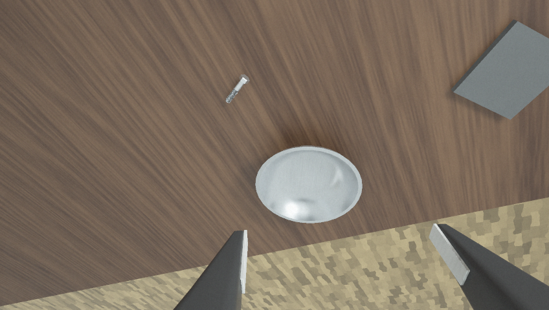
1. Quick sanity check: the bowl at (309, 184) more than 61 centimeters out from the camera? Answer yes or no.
no
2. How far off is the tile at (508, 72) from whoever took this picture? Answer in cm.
approximately 18 centimeters
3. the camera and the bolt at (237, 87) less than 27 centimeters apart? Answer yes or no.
yes
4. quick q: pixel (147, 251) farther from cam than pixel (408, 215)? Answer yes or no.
yes
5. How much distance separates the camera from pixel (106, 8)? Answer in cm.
approximately 19 centimeters
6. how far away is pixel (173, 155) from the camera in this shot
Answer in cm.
approximately 26 centimeters
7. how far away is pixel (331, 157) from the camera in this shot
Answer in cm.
approximately 23 centimeters
